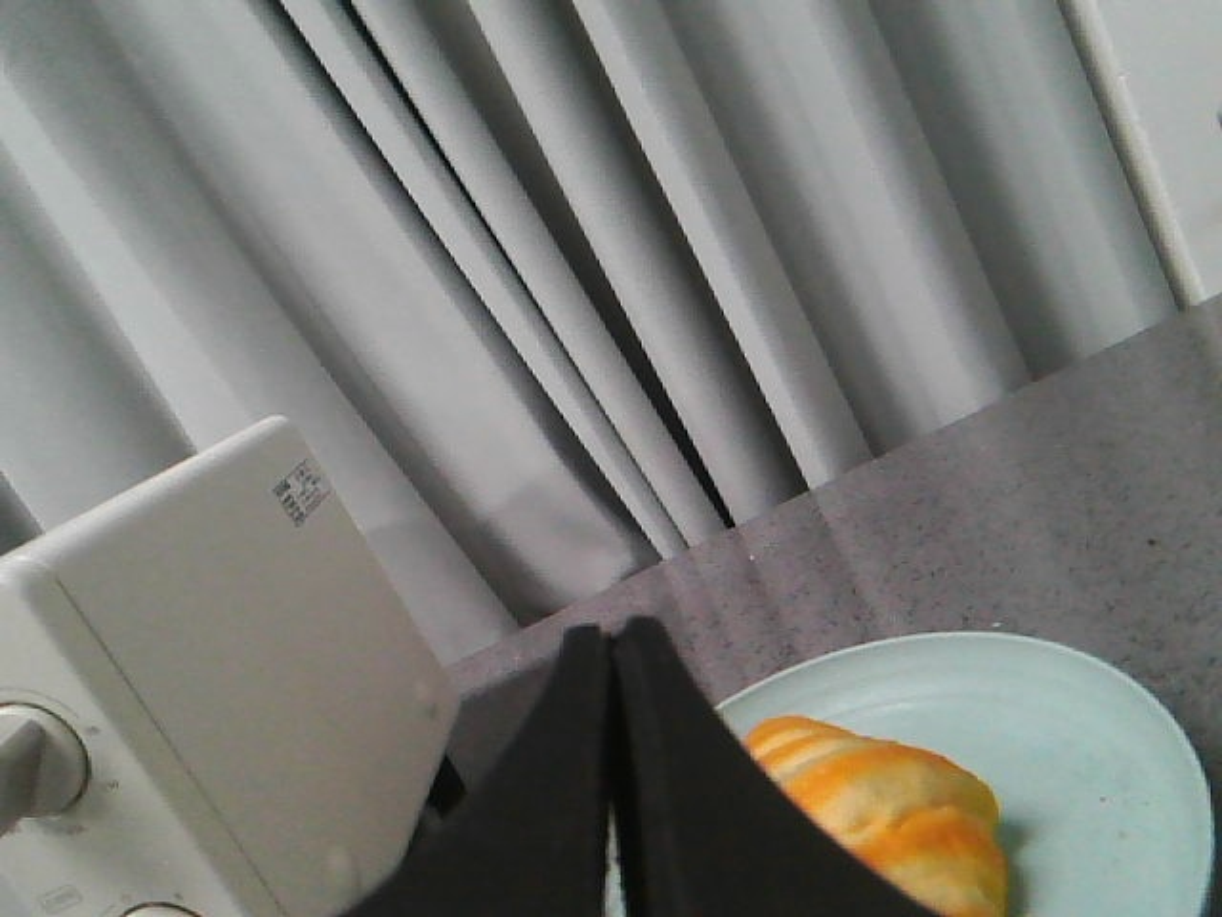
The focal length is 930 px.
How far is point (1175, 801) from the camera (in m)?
0.25
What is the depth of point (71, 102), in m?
0.60
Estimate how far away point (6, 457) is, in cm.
64.0
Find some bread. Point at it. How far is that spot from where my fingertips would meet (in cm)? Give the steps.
Where the fingertips would meet: pixel (624, 692), depth ≈ 11.7 cm
Bread: pixel (896, 814), depth ≈ 24.9 cm
Forward = object depth - fingertip depth = 24.9 - 11.7 = 13.2 cm
Right of the fingertips ≈ 7.3 cm
Down from the fingertips ≈ 6.8 cm
Straight-line distance = √(forward² + right² + down²) = √(13.2² + 7.3² + 6.8²) = 16.5 cm
